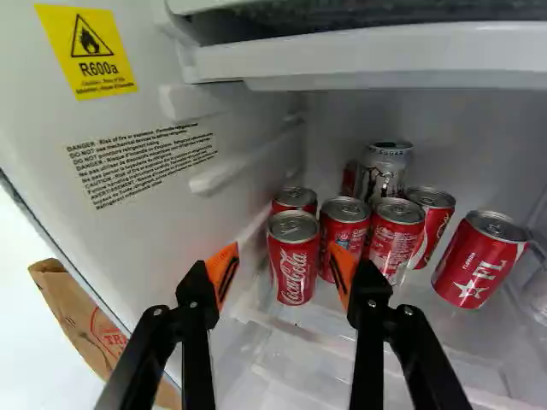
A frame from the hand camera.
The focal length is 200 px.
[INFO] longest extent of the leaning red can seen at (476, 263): 0.111 meters
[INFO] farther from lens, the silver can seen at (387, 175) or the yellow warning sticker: The silver can
